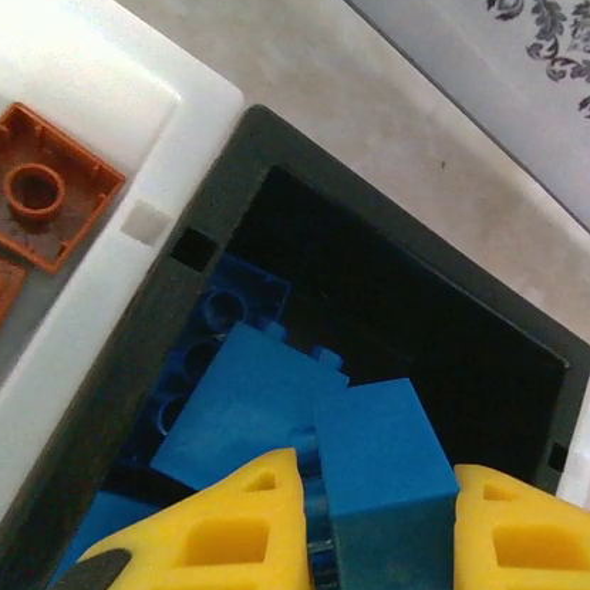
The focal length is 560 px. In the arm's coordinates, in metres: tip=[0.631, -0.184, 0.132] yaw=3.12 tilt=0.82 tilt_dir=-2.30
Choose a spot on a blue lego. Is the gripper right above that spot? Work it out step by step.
Blue lego: pixel (384, 478)
Going straight down, the gripper lands at: (272, 457)
Gap right in the picture ≈ -0.009 m (measured parallel to the ground, though from here the point appears right of the landing spot)
Gap up in the picture ≈ 0.006 m (measured parallel to the ground, though from here the point appears below the landing spot)
Picture right, in the arm's axes = (cos(yaw), sin(yaw)) = (cos(3.12), sin(3.12)) = (-1.000, 0.022)
Picture up, in the arm's axes = (-sin(yaw), cos(yaw)) = (-0.022, -1.000)
Move = gap right × picture right + gap up × picture up = -0.009 × (-1.000, 0.022) + 0.006 × (-0.022, -1.000) = (0.009, -0.006) m
Goal = tip + move = (0.631, -0.184) + (0.009, -0.006) = (0.640, -0.190) m
Length of the move = √(0.009² + (-0.006)²) = 0.011 m
Lined up (within 0.02 m)? 0.011 < 0.02, so yes
